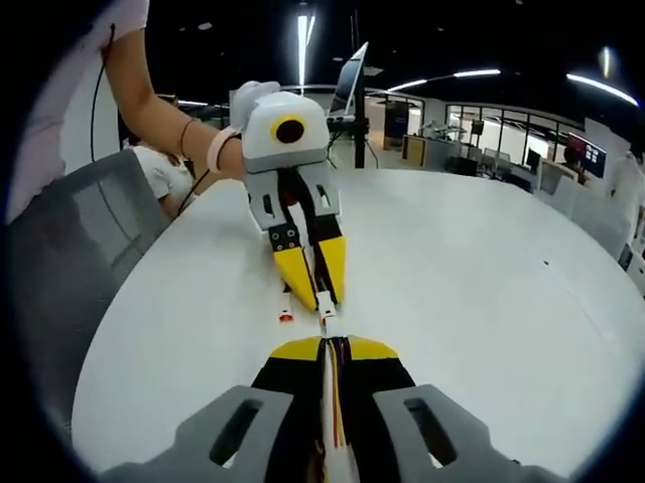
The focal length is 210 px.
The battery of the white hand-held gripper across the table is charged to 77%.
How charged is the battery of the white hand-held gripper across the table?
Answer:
77%
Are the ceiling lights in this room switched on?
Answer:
Yes, they are on
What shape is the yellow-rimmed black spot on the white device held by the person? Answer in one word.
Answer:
Round
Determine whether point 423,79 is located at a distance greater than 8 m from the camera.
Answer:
No.
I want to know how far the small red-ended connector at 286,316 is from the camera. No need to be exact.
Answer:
0.16 m.
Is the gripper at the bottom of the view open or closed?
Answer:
Closed on a cable
